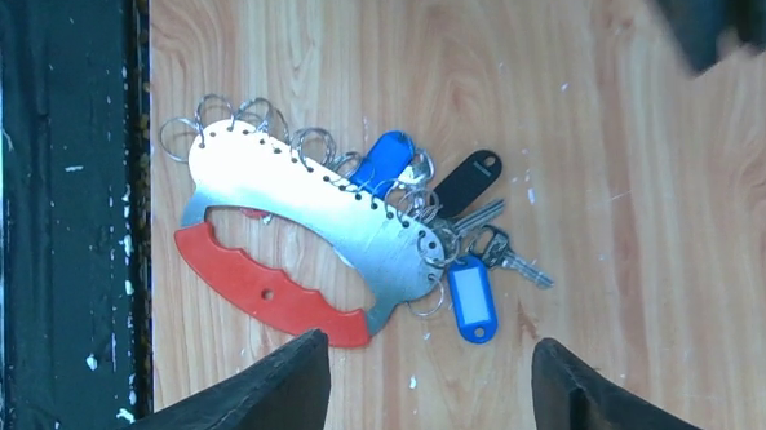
Prompt: The black tag at (474, 176): still ahead of the fingertips after they advance 8 cm in the direction they face?
Response: yes

Prompt: Looking at the gripper, is the black tag at (474, 176) off to its left or its right?
Response: right

Prompt: Checking alignment with the blue tag at (466, 275): does the arm go left or right?
Response: right

Prompt: Given the gripper's current pointing direction, how far ahead of the fingertips is the blue tag at (466, 275) in centimeters? Number only.
Response: 11.7

